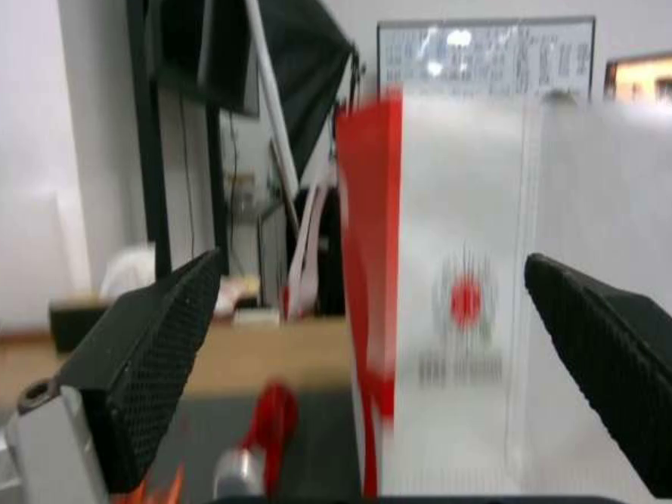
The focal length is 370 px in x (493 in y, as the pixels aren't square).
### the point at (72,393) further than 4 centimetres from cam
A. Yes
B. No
A

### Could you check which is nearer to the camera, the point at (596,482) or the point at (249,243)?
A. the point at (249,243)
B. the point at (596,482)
B

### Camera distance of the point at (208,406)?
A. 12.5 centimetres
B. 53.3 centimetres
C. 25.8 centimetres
B

